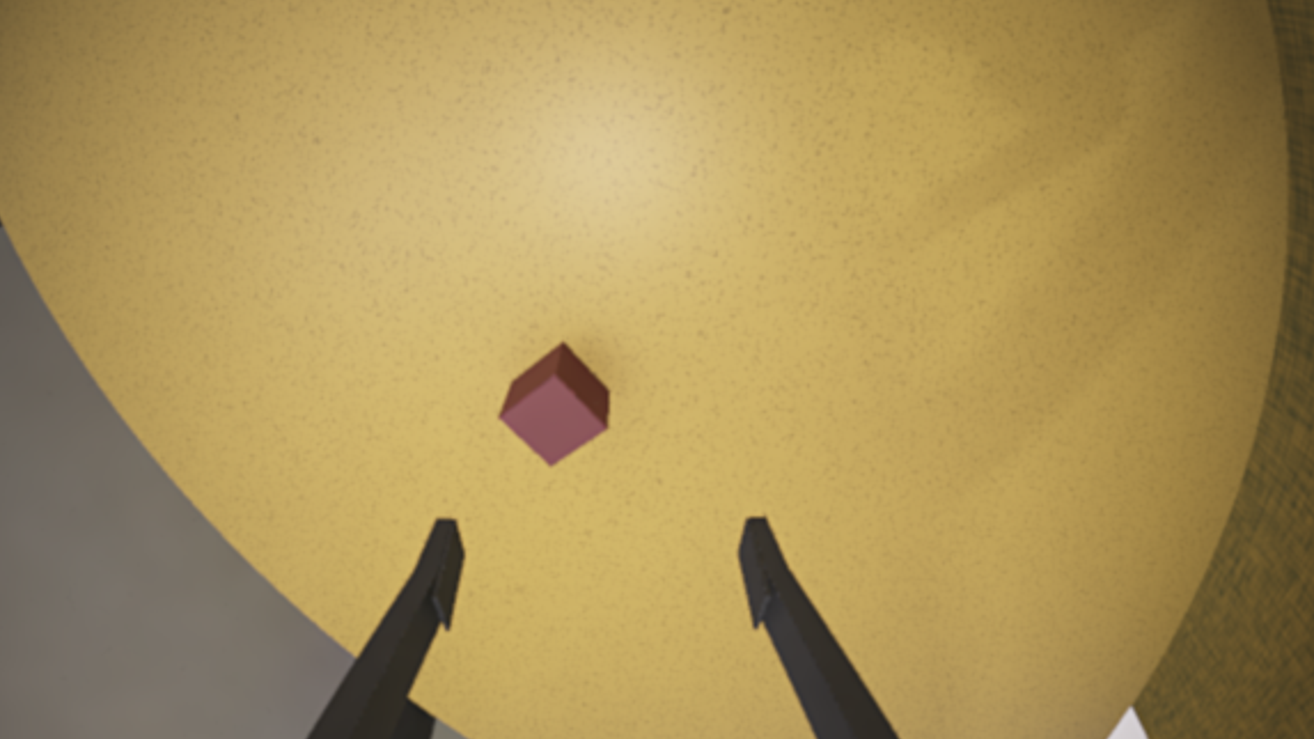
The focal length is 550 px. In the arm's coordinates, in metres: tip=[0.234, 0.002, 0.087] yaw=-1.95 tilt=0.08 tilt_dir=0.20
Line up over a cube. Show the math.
Cube: at (556, 405)
Where the gripper would land: (609, 393)
Gap right in the image ≈ -0.016 m
Gap up in the image ≈ 0.010 m (as if seen from straight overhead; perspective puts the point's pixel below the landing spot)
Image right, in the arm's axes = (cos(yaw), sin(yaw)) = (cos(-1.95), sin(-1.95)) = (-0.370, -0.929)
Image up, in the arm's axes = (-sin(yaw), cos(yaw)) = (0.929, -0.370)
Move = gap right · image right + gap up · image up = -0.016 · (-0.370, -0.929) + 0.010 · (0.929, -0.370) = (0.015, 0.011) m
Target = tip + move = (0.234, 0.002) + (0.015, 0.011) = (0.249, 0.013) m
Distance to move = √(0.015² + 0.011²) = 0.019 m
Lined up before the move (within 0.02 m)? 0.019 < 0.02, so yes
